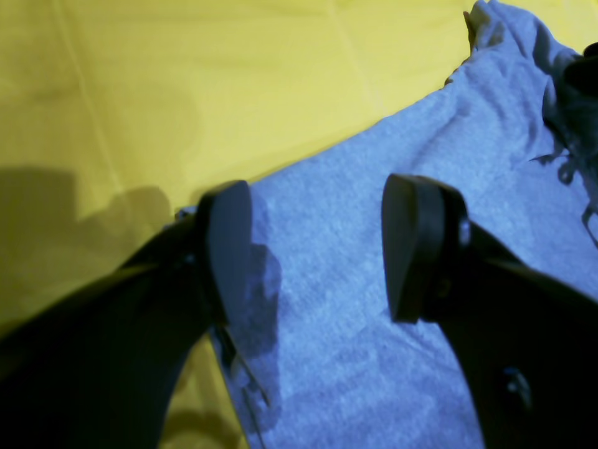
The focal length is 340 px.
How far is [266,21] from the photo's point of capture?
276mm

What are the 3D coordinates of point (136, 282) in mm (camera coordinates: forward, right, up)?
(70, -32, -12)

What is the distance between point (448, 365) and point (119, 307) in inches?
9.99

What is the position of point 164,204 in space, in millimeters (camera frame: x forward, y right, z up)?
(217, -83, 12)

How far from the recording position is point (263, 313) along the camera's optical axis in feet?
0.61

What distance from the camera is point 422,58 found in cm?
34.2

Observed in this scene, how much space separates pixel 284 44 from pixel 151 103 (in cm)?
11.8

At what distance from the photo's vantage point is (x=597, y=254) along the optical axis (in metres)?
0.39

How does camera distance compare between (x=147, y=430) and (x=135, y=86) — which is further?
(x=135, y=86)

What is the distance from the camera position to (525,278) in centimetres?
6.1

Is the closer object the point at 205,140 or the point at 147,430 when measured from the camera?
the point at 147,430

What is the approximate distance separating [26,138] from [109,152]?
0.04 metres

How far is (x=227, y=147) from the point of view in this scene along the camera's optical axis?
240 mm

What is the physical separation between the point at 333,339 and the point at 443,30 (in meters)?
0.36

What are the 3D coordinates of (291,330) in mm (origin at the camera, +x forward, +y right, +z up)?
(195, -4, -61)

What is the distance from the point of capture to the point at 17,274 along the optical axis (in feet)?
0.61

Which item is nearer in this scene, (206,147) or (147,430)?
(147,430)

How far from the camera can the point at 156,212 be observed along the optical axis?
8.45 inches

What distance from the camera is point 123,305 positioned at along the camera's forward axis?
6.6cm

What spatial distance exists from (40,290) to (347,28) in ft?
1.00

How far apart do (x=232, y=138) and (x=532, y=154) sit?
354mm
